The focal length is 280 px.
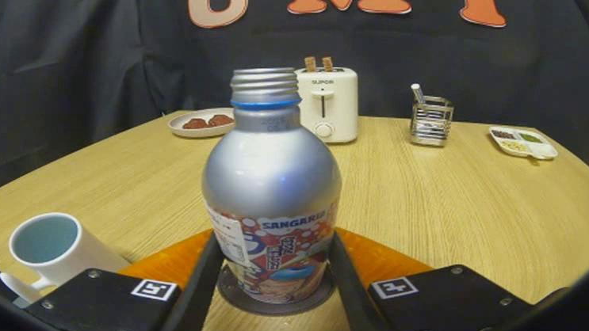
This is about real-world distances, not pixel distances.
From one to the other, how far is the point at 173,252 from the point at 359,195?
216 mm

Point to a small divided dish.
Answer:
(522, 142)

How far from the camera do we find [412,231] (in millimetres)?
213

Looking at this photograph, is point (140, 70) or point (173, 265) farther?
point (140, 70)

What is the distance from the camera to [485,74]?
0.51m

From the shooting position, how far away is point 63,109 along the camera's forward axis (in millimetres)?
699

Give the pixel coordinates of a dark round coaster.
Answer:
[240, 301]

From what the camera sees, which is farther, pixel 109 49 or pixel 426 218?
pixel 109 49

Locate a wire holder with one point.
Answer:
(432, 120)

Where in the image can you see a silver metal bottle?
(270, 180)

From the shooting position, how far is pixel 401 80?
2.064ft

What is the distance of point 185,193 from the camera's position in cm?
30.5

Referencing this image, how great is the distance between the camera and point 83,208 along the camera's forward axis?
0.840 ft

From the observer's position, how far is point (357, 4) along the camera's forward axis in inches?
20.86

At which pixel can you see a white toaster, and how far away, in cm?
(327, 103), 41.3 cm

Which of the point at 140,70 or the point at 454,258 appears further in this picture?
the point at 140,70

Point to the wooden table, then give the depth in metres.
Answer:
(467, 204), 0.238 metres

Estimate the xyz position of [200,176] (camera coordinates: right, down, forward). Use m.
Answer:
(-0.126, 0.022, 0.350)

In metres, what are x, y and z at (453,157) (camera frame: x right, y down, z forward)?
(0.245, -0.008, 0.360)

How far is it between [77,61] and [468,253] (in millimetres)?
1264

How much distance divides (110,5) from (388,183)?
1284 mm

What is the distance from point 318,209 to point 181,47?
1054 mm

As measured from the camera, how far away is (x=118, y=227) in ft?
0.75
